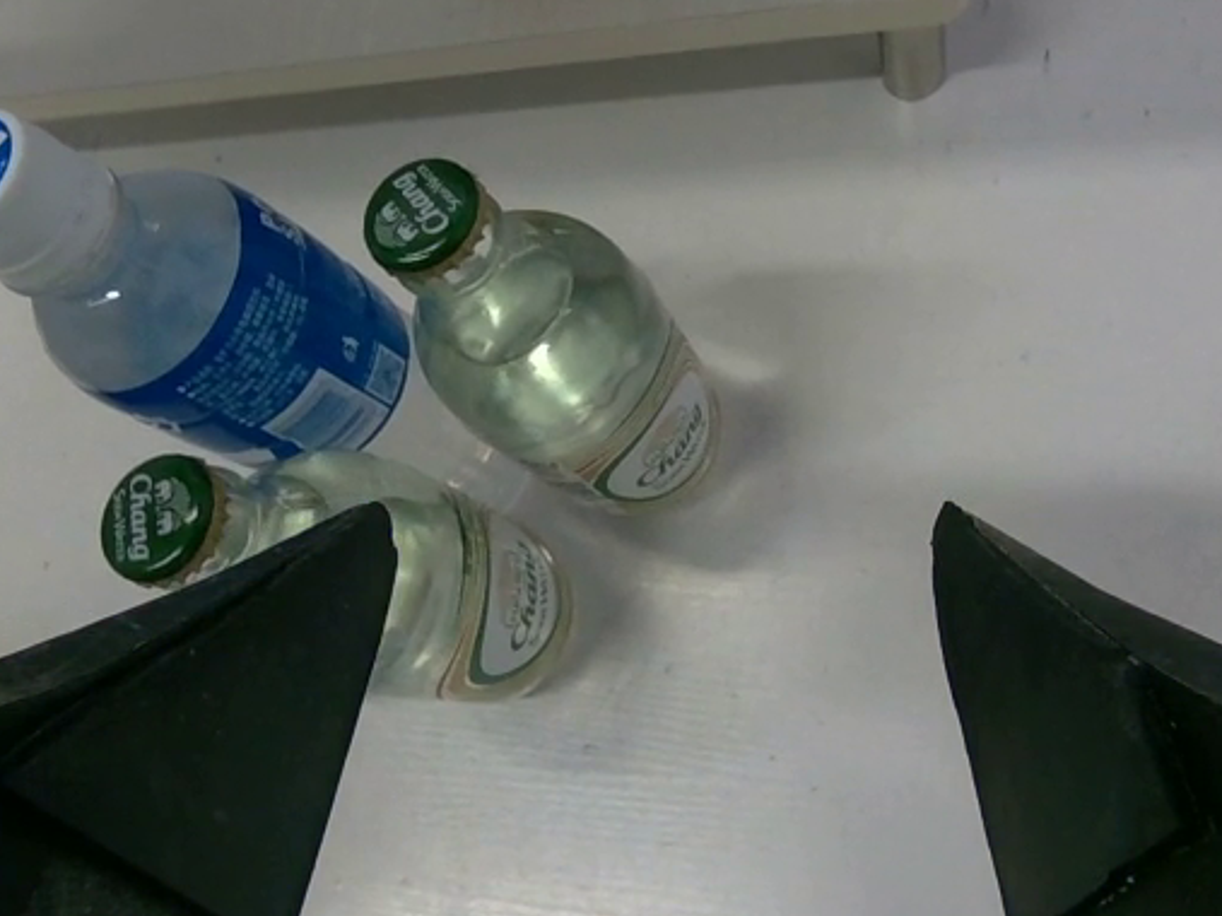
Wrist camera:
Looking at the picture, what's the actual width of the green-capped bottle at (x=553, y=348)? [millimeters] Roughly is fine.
58
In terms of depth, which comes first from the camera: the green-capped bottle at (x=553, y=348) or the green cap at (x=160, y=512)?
green cap
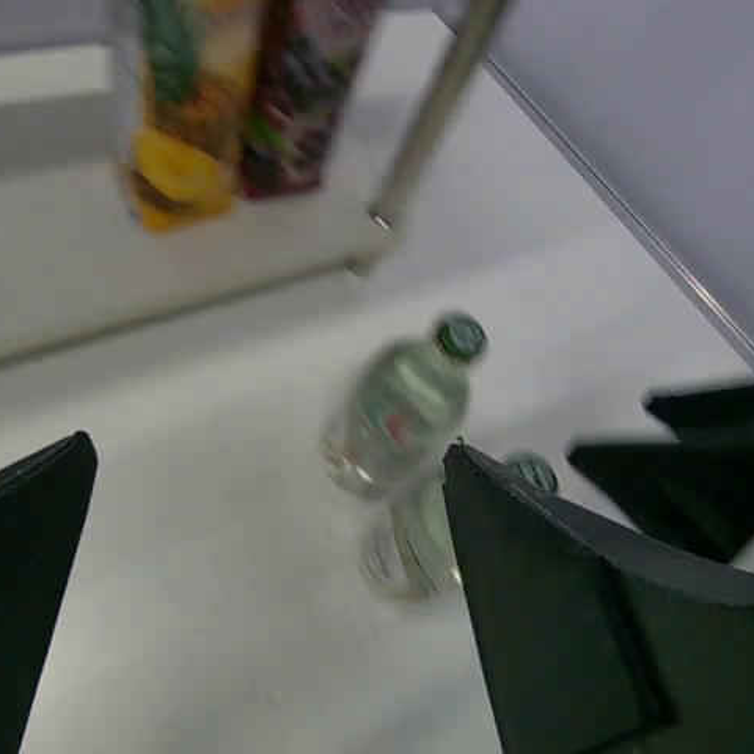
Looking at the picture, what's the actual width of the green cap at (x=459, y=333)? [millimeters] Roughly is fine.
26
